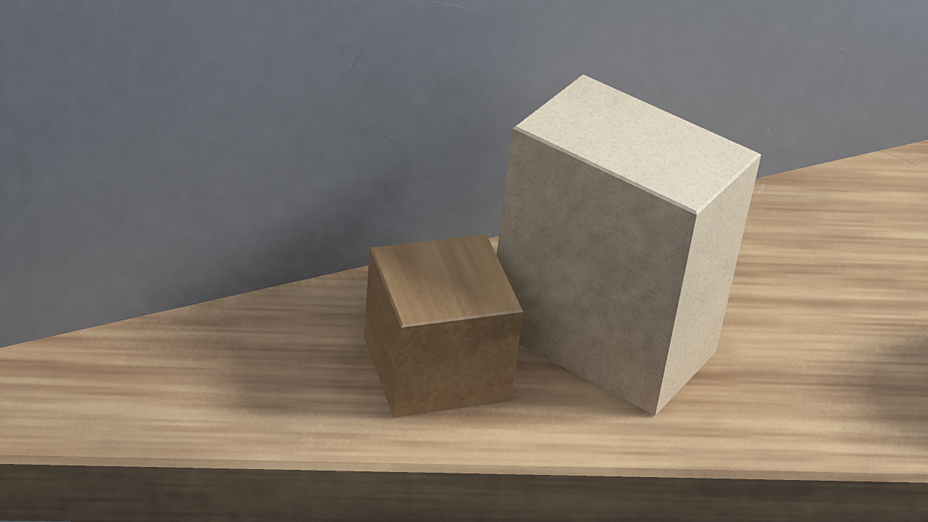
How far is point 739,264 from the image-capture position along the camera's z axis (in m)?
0.694

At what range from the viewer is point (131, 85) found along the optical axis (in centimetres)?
58.2

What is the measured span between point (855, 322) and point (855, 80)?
0.354 ft

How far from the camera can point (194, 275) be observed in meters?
0.641

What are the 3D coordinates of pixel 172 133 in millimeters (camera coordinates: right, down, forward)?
(-94, -41, 600)

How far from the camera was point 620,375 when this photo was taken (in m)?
0.625

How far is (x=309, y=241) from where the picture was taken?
655 millimetres

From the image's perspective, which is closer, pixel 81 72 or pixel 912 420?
pixel 81 72

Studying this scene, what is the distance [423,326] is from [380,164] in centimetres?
8.0

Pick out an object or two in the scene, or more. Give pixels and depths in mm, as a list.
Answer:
- box (622, 238): 594 mm

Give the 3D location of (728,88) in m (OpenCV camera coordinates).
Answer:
(0.099, -0.065, 0.699)

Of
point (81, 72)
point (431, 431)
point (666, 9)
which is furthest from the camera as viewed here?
point (666, 9)

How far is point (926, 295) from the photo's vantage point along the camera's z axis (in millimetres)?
689

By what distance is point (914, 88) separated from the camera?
0.746 m

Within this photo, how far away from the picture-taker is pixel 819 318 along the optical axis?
67.3 centimetres

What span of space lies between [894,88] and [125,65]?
1.052 ft

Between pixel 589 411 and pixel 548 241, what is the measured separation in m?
0.059

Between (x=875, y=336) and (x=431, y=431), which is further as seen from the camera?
(x=875, y=336)
